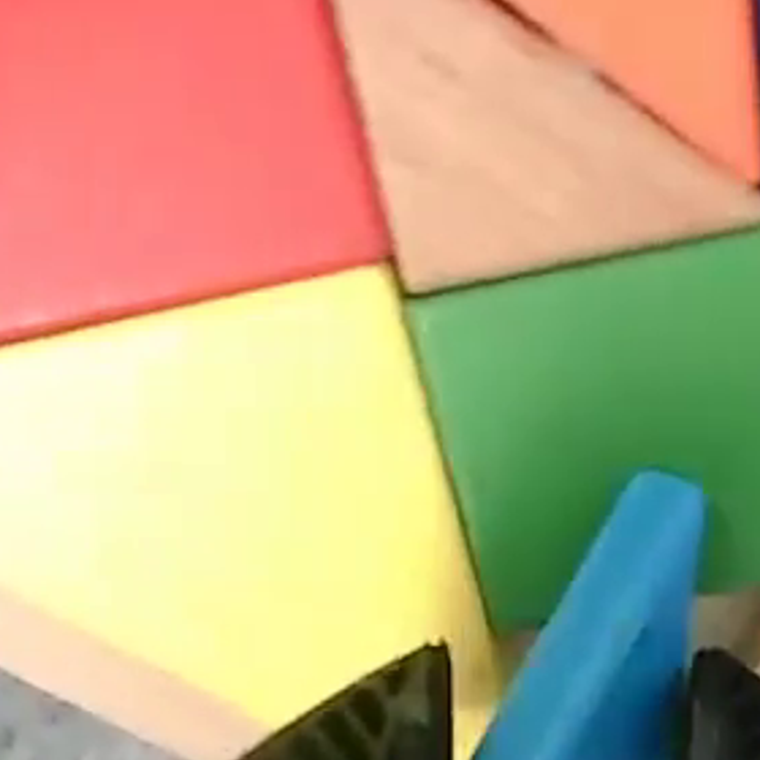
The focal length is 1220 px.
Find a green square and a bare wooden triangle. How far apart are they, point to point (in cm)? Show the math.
Green square: pixel (614, 373), depth ≈ 11.6 cm
Bare wooden triangle: pixel (479, 156), depth ≈ 11.3 cm
Offset across the image ≈ 2.3 cm
Depth offset = 11.6 - 11.3 = 0.3 cm
Total distance = sqrt(offset across the image^2 + depth offset^2) = sqrt(2.3^2 + 0.3^2) = 2.3 cm
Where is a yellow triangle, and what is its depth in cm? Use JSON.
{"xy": [177, 479], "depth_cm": 12.3}
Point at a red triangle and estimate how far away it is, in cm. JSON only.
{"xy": [42, 88], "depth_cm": 11.2}
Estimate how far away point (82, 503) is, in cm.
12.5
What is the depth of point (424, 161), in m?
0.113
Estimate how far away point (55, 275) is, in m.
0.117
